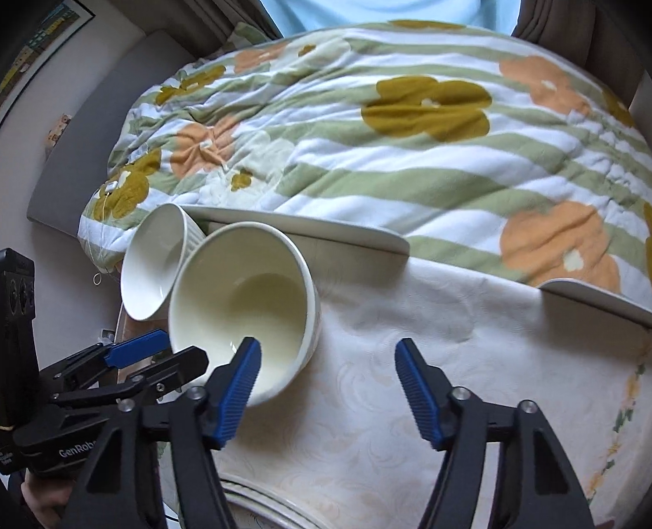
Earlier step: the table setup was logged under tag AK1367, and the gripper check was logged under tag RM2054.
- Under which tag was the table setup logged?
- The table setup was logged under tag AK1367.
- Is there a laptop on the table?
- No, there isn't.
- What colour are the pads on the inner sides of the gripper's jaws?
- The pads are blue.
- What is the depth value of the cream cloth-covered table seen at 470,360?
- 0.141 metres
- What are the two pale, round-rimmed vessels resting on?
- They are resting on a table with a patterned cream covering.
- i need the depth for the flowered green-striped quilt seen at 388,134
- 0.434 metres
